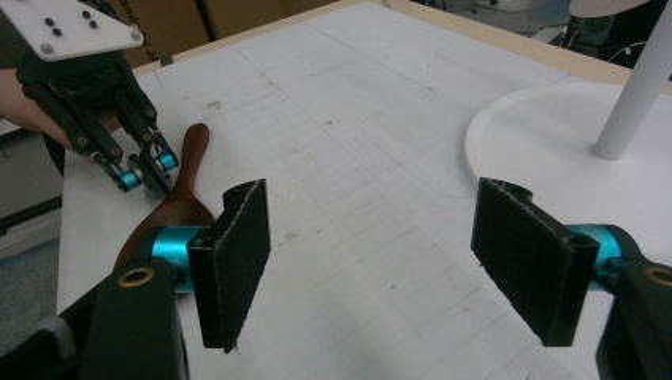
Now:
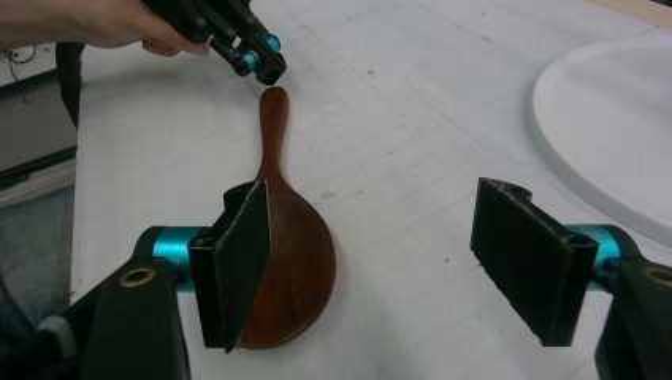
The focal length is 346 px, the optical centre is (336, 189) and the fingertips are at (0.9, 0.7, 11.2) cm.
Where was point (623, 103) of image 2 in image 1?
[540, 141]
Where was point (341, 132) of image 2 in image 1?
[303, 178]
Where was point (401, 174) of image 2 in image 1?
[355, 214]
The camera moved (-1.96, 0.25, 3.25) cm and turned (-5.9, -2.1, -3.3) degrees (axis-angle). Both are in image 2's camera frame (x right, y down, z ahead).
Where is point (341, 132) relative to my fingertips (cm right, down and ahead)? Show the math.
Same point in image 1: (303, 178)
Lens distortion: small
Corrected for the turn = (303, 178) rotated by (5.9, 2.1, 3.3) degrees = (317, 141)
Parallax in x = 317 − 341 = -24 px
Pixels from centre = 317 − 336 = -19 px
Depth = (focal length × move right − pixels from centre × move ahead) ÷ parallax = (346 × (-1.96) − (-19) × 3.25) ÷ (-24) = (-678.16 − (-61.75)) ÷ (-24) = -616.41 ÷ (-24) = 25.7 cm
Right of the camera = (x − centre x) × depth ÷ focal length = (341 − 336) × 25.7 ÷ 346 = 0.4 cm
Down from the camera = (y − centre y) × depth ÷ focal length = (132 − 189) × 25.7 ÷ 346 = -4.2 cm
From the fingertips = (right, down, depth) − fingertips = (0.4, -4.2, 25.7) − (0.9, 0.7, 11.2) = (-0.5, -4.9, 14.5) cm
Between the fingers? no
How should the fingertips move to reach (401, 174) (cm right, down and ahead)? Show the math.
Same point in image 1: (355, 214)
Lens distortion: small
Corrected for the turn = (355, 214) rotated by (5.9, 2.1, 3.3) degrees = (367, 180)
Parallax in x = 367 − 401 = -34 px
Pixels from centre = 367 − 336 = 31 px
Depth = (focal length × move right − pixels from centre × move ahead) ÷ parallax = (346 × (-1.96) − 31 × 3.25) ÷ (-34) = (-678.16 − 100.75) ÷ (-34) = -778.91 ÷ (-34) = 22.9 cm
Right of the camera = (x − centre x) × depth ÷ focal length = (401 − 336) × 22.9 ÷ 346 = 4.3 cm
Down from the camera = (y − centre y) × depth ÷ focal length = (174 − 189) × 22.9 ÷ 346 = -1.0 cm
From the fingertips = (right, down, depth) − fingertips = (4.3, -1.0, 22.9) − (0.9, 0.7, 11.2) = (3.4, -1.7, 11.7) cm
Between the fingers? no
